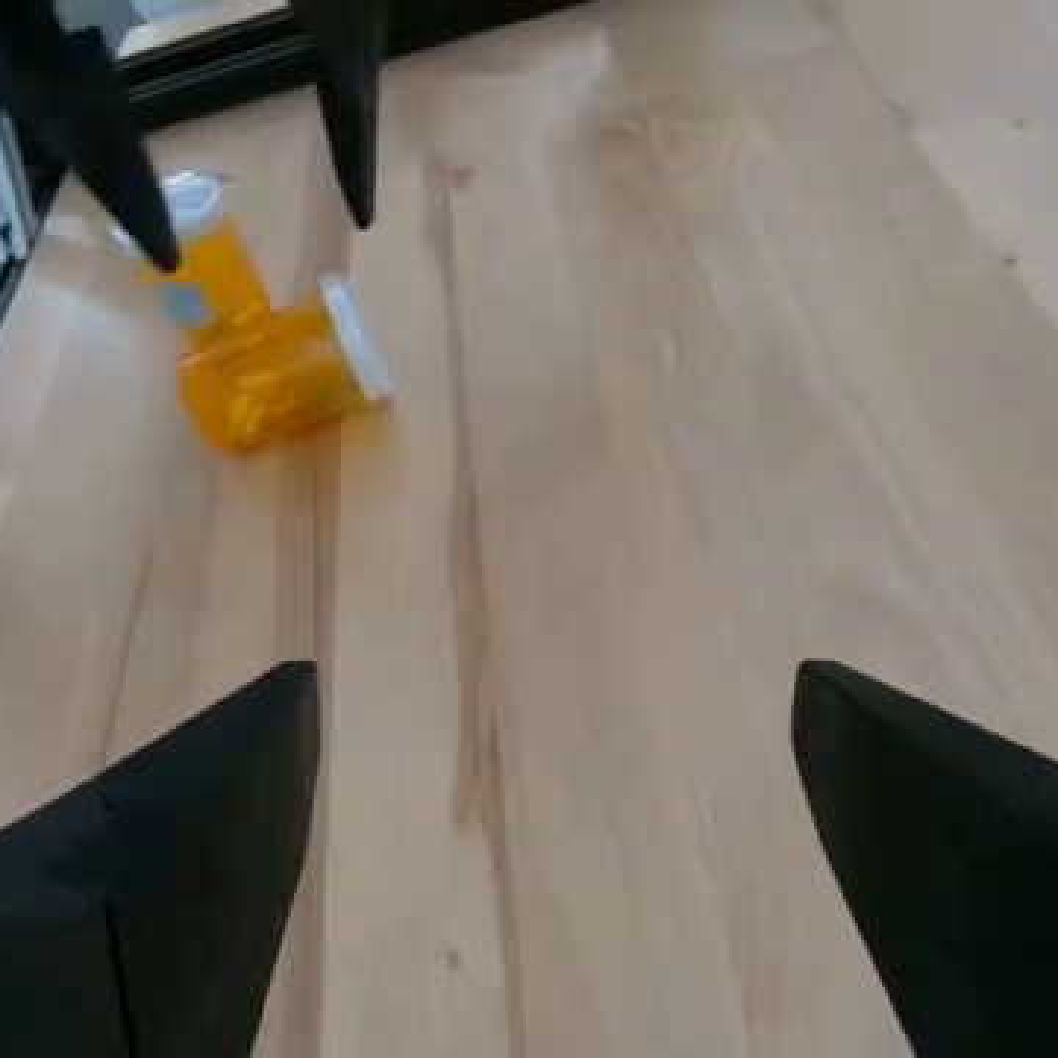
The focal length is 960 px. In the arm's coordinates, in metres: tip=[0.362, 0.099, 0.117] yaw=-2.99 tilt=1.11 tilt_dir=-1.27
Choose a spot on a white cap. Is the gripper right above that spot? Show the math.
White cap: pixel (351, 327)
Spot straight below the gripper: (686, 1004)
Offset right in the picture ≈ -0.081 m
Offset up in the picture ≈ 0.219 m
Picture right, in the arm's axes = (cos(yaw), sin(yaw)) = (cos(-2.99), sin(-2.99)) = (-0.989, -0.151)
Picture up, in the arm's axes = (-sin(yaw), cos(yaw)) = (0.151, -0.989)
Move = offset right × picture right + offset up × picture up = -0.081 × (-0.989, -0.151) + 0.219 × (0.151, -0.989) = (0.113, -0.204) m
Goal = tip + move = (0.362, 0.099) + (0.113, -0.204) = (0.475, -0.105) m
Distance to move = √(0.113² + (-0.204)²) = 0.233 m
Lined up (within 0.02 m)? 0.233 ≥ 0.02, so no
